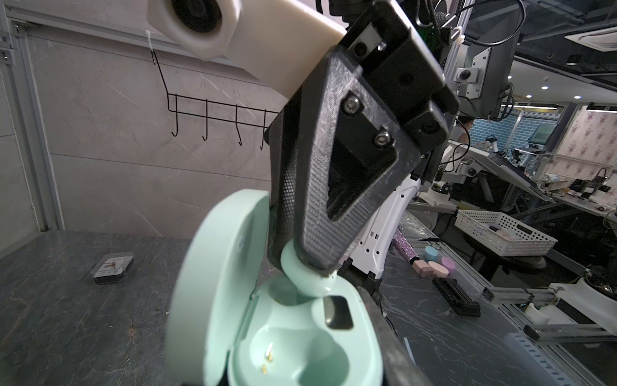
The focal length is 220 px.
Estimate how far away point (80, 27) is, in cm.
46.6
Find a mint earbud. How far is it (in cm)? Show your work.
Location: (300, 268)
Edges: (281, 254), (330, 290)
Span in pixels = √((330 − 281)² + (290 − 254)²) = 61 px
Actual span ≈ 2.0 cm
Depth = focal length × actual span / span in pixels = 220 × 2.0 / 61 = 7.2 cm
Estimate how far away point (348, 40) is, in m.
0.105
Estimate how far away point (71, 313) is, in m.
0.395
